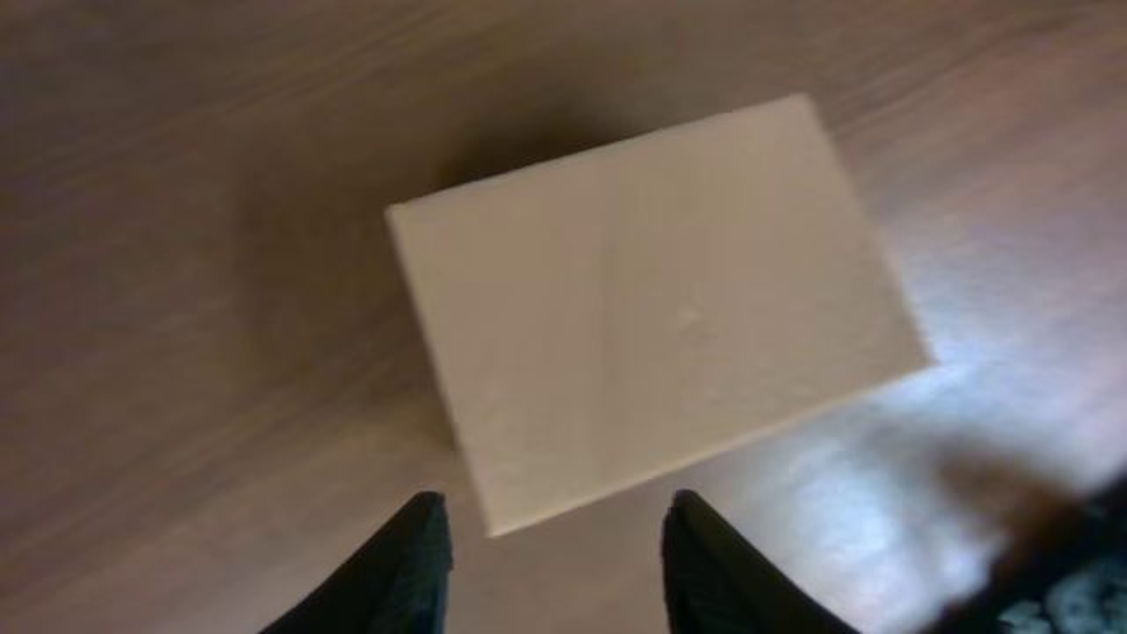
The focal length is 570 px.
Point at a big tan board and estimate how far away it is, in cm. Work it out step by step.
Location: (659, 302)
Endpoints: (439, 373), (868, 223)
Size in pixels = sqrt((868 - 439)**2 + (373 - 223)**2) = 454 px
True size ~ 19.6 cm
Distance from the camera = focal length * true size / size in pixels = 570 * 19.6 / 454 = 24.6 cm
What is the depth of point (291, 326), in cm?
31.8
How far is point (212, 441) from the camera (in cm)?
31.0
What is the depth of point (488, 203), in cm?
23.5
